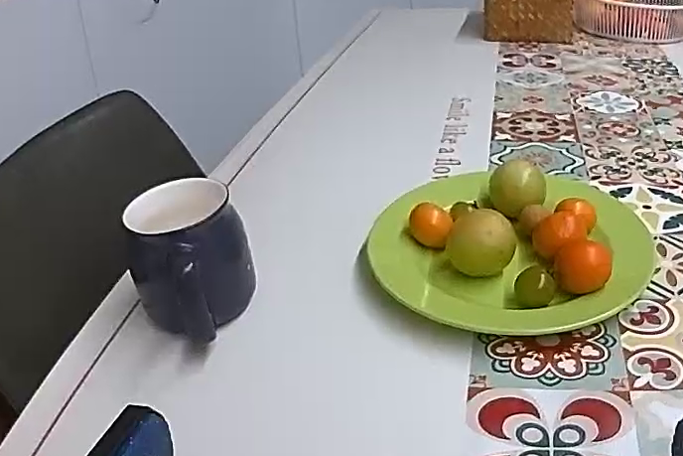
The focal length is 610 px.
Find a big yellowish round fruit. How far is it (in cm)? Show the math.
Pixel: (480, 246)
Edges: (446, 242), (517, 242)
Size in the image = 517 - 446 = 71 px
Physical size: about 5.1 cm
Depth = focal length * physical size / size in the image = 610 * 5.1 / 71 = 43.8 cm
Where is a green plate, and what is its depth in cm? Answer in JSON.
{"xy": [415, 273], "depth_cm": 44.6}
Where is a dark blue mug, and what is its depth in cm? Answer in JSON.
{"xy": [189, 250], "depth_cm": 37.7}
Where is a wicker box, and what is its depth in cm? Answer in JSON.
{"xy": [525, 4], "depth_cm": 100.0}
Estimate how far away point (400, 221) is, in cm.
49.8
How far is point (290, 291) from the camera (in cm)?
45.6
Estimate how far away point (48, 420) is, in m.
0.339
